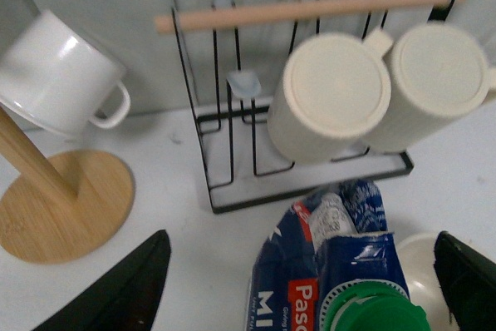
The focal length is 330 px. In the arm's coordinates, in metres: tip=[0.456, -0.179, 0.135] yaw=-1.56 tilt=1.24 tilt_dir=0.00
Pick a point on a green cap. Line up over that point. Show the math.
Green cap: pixel (371, 323)
Where the gripper would land: (275, 311)
Gap right in the image ≈ 0.019 m
Gap up in the image ≈ -0.026 m
Image right, in the arm's axes = (cos(yaw), sin(yaw)) = (cos(-1.56), sin(-1.56)) = (0.011, -1.000)
Image up, in the arm's axes = (-sin(yaw), cos(yaw)) = (1.000, 0.011)
Move = gap right × image right + gap up × image up = 0.019 × (0.011, -1.000) + (-0.026) × (1.000, 0.011) = (-0.026, -0.019) m
Target = tip + move = (0.456, -0.179) + (-0.026, -0.019) = (0.430, -0.198) m
Distance to move = √((-0.026)² + (-0.019)²) = 0.032 m
Lined up before the move (within 0.02 m)? 0.032 ≥ 0.02, so no
